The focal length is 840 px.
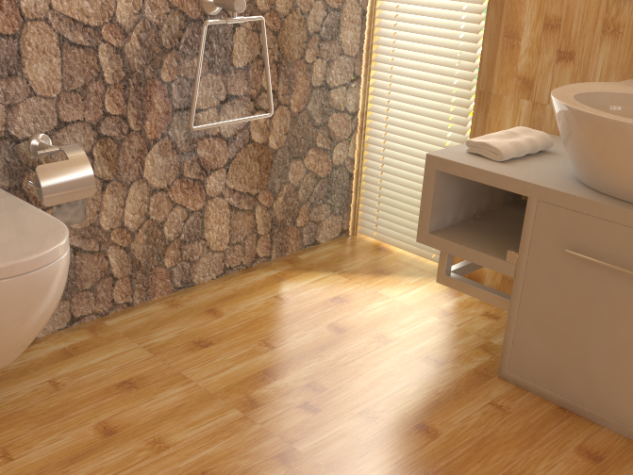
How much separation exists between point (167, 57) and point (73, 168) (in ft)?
1.58

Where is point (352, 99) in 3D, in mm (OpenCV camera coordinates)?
(127, -497, 3055)

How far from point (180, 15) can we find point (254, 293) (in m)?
0.92

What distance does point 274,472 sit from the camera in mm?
1897

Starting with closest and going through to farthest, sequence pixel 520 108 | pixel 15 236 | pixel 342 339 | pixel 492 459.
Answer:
pixel 15 236, pixel 492 459, pixel 342 339, pixel 520 108

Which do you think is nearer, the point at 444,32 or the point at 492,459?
the point at 492,459

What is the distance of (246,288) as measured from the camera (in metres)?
2.80

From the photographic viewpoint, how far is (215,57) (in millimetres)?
2542

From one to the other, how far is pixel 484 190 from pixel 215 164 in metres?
0.84

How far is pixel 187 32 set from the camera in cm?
244

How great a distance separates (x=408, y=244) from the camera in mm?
3160

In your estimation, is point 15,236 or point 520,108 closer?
point 15,236

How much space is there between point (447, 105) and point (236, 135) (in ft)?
2.44

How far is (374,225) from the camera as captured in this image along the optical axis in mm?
3248

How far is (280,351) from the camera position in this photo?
7.95ft

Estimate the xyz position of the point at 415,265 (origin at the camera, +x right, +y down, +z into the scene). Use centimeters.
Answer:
(36, 10, 308)

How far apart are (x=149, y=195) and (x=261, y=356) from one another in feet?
1.96

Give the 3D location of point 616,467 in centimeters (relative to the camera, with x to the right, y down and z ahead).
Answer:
(71, 55, 201)

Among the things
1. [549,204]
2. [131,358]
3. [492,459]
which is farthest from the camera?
[131,358]

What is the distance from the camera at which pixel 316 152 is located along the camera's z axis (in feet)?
9.84

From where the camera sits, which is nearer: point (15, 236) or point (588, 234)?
point (15, 236)

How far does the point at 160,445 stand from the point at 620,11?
5.63ft

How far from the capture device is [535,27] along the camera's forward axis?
8.53ft
